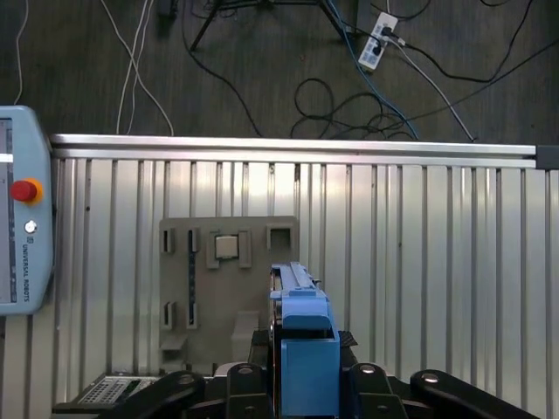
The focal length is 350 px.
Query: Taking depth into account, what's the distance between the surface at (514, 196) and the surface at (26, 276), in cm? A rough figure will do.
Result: 74 cm
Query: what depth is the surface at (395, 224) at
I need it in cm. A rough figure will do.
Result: 54 cm
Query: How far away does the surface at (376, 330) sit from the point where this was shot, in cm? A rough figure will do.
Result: 53 cm
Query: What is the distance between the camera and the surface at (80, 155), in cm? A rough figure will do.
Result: 53 cm
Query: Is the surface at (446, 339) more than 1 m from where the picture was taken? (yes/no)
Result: No
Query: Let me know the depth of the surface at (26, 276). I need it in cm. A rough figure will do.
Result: 48 cm
